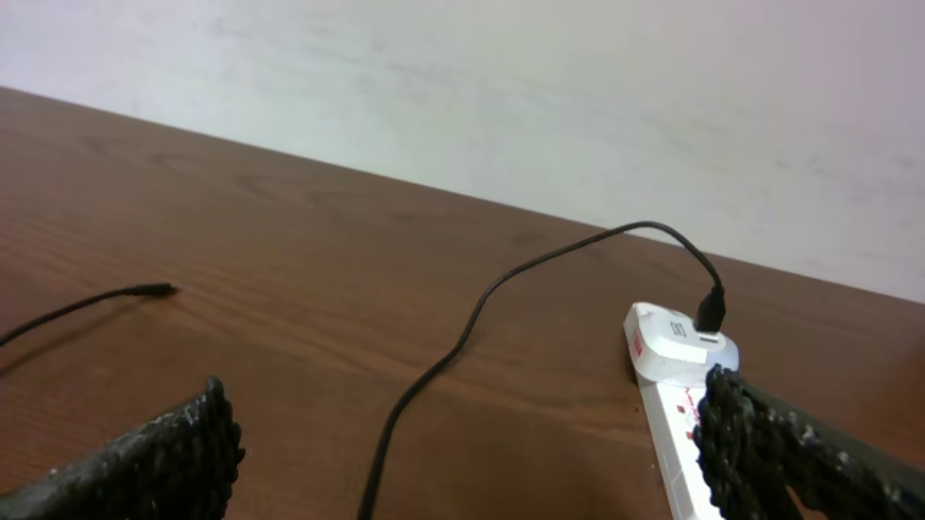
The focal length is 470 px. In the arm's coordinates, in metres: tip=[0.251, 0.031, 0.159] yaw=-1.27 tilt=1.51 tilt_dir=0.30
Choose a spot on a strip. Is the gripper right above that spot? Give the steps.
Strip: pixel (680, 397)
Where the gripper would land: below the image
Gap right in the image ≈ 0.173 m
Gap up in the image ≈ 0.168 m
Image right, in the arm's axes = (cos(yaw), sin(yaw)) = (cos(-1.27), sin(-1.27)) = (0.296, -0.955)
Image up, in the arm's axes = (-sin(yaw), cos(yaw)) = (0.955, 0.296)
Move = gap right × image right + gap up × image up = 0.173 × (0.296, -0.955) + 0.168 × (0.955, 0.296) = (0.212, -0.115) m
Goal = tip + move = (0.251, 0.031) + (0.212, -0.115) = (0.463, -0.084) m
Length of the move = √(0.212² + (-0.115)²) = 0.241 m
Lined up (within 0.02 m)? 0.241 ≥ 0.02, so no
